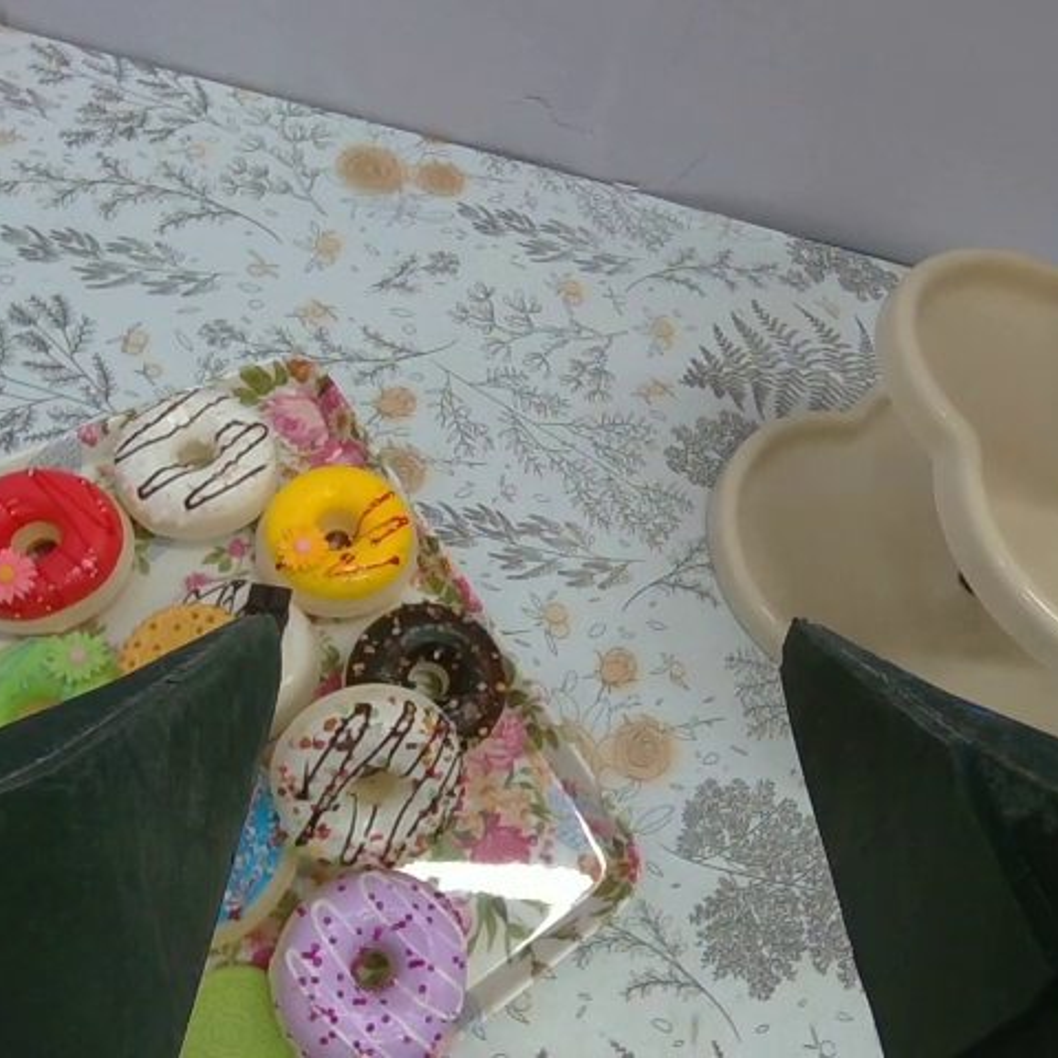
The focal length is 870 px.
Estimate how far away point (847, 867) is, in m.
0.120
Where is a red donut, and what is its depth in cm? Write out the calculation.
Location: (40, 541)
Edges: (39, 470), (39, 631)
Apparent size = 631 - 470 = 161 px
Real size ~ 6.5 cm
Distance = focal length * real size / apparent size = 870 * 6.5 / 161 = 35.1 cm
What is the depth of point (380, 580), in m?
0.365
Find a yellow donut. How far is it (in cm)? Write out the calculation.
Location: (333, 530)
Edges: (285, 486), (394, 595)
Apparent size = sqrt((394 - 285)**2 + (595 - 486)**2) = 154 px
Real size ~ 6.7 cm
Distance = focal length * real size / apparent size = 870 * 6.7 / 154 = 37.9 cm
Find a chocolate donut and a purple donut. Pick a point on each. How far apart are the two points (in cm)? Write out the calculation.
Chocolate donut: at (441, 640), depth ~ 35.8 cm
Purple donut: at (369, 957), depth ~ 30.5 cm
Difference in the image plane ~ 10.8 cm
Depth difference = 35.8 - 30.5 = 5.3 cm
Straight-line distance = sqrt(difference in the image plane**2 + depth difference**2) = sqrt(10.8**2 + 5.3**2) = 12.0 cm
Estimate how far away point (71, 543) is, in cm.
33.6
